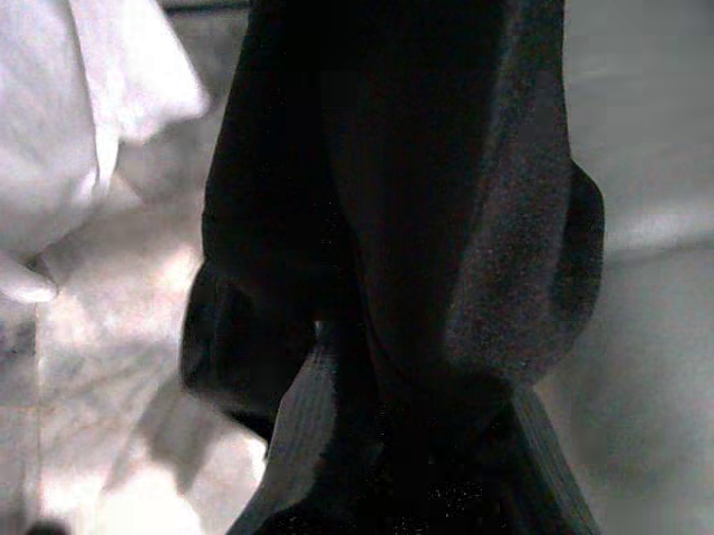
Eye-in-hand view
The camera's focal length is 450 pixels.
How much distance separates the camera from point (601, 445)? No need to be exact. 35 cm
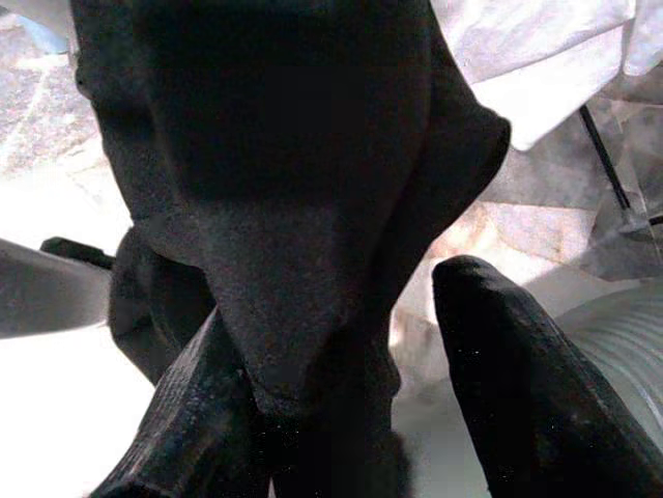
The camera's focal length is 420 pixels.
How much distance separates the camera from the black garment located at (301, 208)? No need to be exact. 5 cm
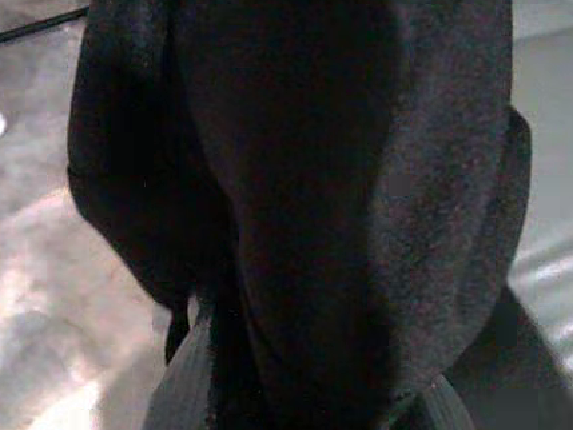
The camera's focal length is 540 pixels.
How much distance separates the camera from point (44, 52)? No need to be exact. 98 cm
